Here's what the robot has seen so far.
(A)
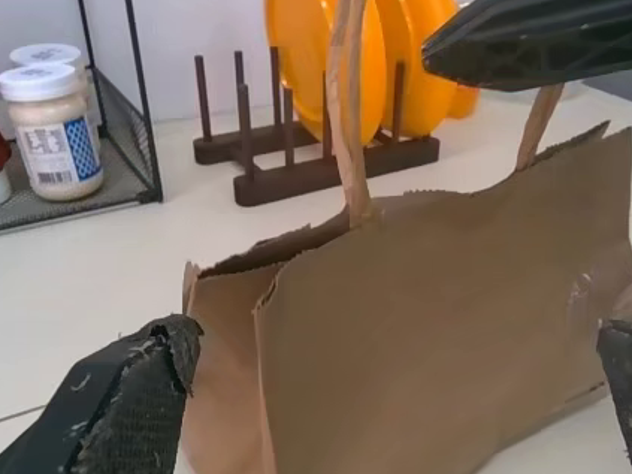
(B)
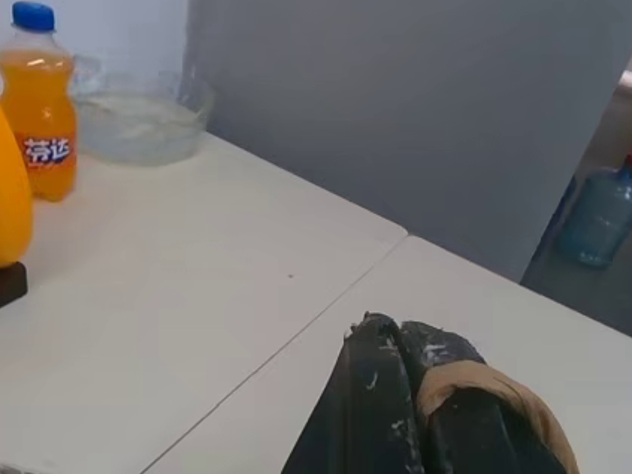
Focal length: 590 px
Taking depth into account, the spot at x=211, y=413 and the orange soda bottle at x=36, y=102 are 29.8 cm apart.
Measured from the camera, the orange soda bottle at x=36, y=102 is 49.6 cm away.
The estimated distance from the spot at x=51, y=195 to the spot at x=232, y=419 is 29.2 cm.
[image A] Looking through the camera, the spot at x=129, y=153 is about 57.0 cm away.
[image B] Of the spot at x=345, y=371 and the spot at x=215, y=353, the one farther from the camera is the spot at x=215, y=353.
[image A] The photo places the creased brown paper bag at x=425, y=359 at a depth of 20.9 cm.
